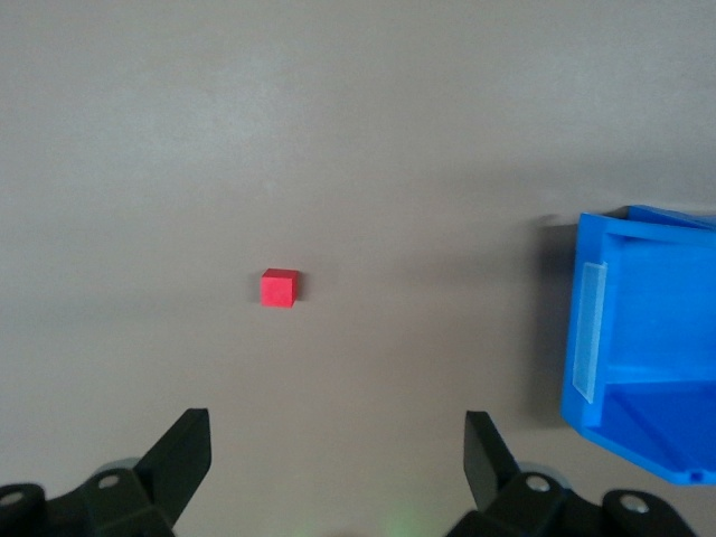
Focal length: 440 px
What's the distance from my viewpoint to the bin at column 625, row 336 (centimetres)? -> 51.4 centimetres
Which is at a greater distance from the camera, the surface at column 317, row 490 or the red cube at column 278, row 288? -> the surface at column 317, row 490
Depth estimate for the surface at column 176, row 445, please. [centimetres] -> 12.6 centimetres
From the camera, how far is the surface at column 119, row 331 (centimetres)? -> 52.0 centimetres
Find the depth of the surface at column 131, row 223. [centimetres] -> 48.1 centimetres
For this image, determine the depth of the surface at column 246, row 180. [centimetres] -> 46.4 centimetres
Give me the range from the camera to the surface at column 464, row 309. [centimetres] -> 49.9 centimetres
